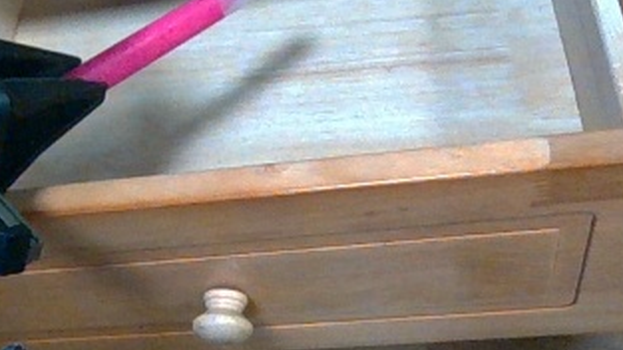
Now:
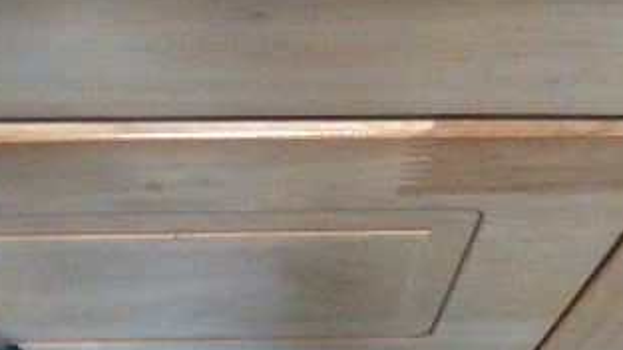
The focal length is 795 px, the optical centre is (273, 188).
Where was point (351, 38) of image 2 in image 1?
out of view
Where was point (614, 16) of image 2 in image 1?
out of view
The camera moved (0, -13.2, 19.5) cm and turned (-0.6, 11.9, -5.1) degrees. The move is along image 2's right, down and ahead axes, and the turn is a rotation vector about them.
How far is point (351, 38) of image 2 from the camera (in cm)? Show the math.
Match in image 1: out of view, so can't triangulate
Depth ≈ 14.0 cm
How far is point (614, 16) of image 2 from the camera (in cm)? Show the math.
Match in image 1: out of view, so can't triangulate
Depth ≈ 13.6 cm
